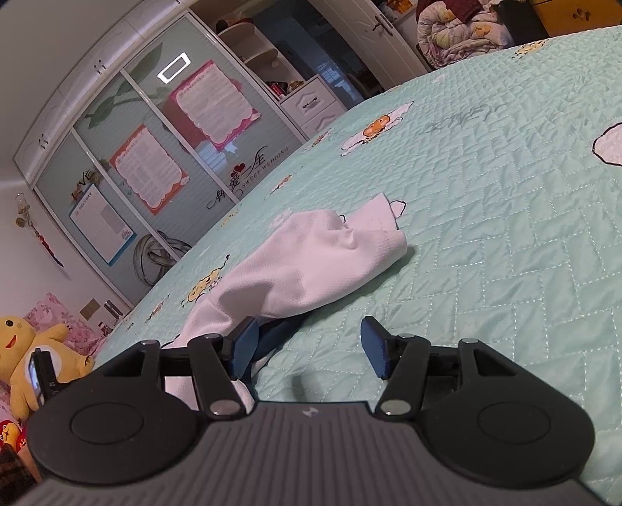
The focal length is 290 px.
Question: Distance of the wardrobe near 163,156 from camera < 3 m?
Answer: yes

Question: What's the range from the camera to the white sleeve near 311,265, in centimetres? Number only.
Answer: 20.0

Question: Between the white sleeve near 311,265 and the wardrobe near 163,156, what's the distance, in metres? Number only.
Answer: 2.164

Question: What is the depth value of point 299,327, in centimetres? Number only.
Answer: 19.0

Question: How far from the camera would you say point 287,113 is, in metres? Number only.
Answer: 1.950

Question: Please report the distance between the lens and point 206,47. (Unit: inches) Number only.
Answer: 65.7

